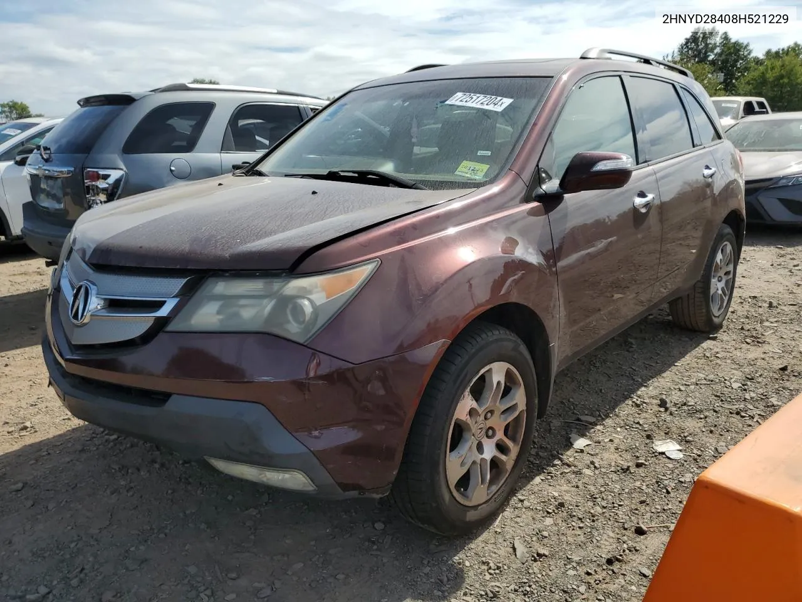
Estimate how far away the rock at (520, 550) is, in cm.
244.5
